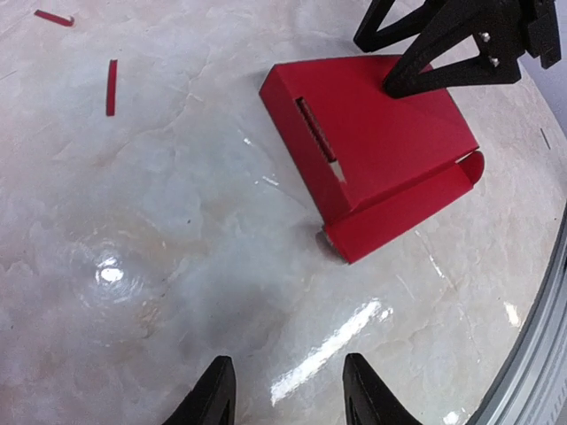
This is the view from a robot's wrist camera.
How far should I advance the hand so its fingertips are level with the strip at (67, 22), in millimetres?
Roughly 110 millimetres
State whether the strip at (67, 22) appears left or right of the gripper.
Left
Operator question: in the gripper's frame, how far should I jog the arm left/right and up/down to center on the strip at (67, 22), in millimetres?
Left 134 millimetres and up 133 millimetres
